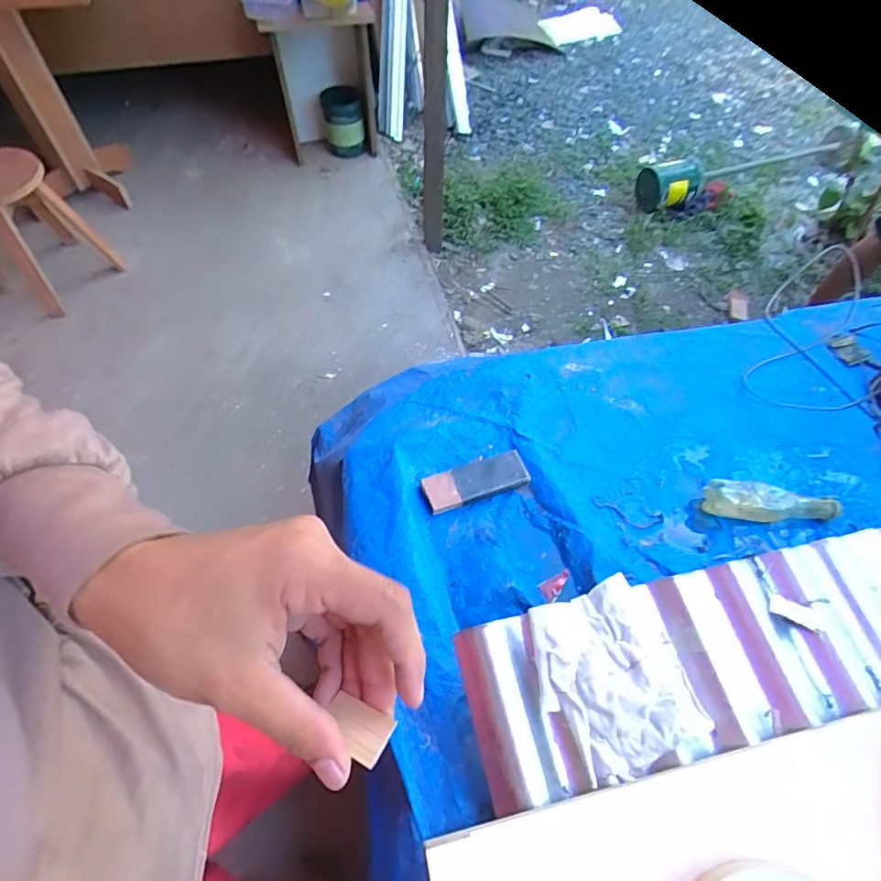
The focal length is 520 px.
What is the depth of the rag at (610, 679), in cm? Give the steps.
Opposite edges: (576, 597), (649, 775)
Real span ≈ 18.8 cm
Span in the image = √((649 − 576)² + (775 − 597)²) = 192 px
Depth = focal length × real span ÷ span in the image = 520 × 18.8 ÷ 192 = 50.9 cm
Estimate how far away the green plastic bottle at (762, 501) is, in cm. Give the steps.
Opposite edges: (701, 493), (840, 514)
Real span ≈ 20.0 cm
Span in the image = √((840 − 701)² + (514 − 493)²) = 141 px
Depth = focal length × real span ÷ span in the image = 520 × 20.0 ÷ 141 = 73.8 cm
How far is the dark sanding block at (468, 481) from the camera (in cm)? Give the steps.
Opposite edges: (425, 498), (524, 465)
Real span ≈ 15.0 cm
Span in the image = √((524 − 425)² + (498 − 465)²) = 104 px
Depth = focal length × real span ÷ span in the image = 520 × 15.0 ÷ 104 = 75.0 cm
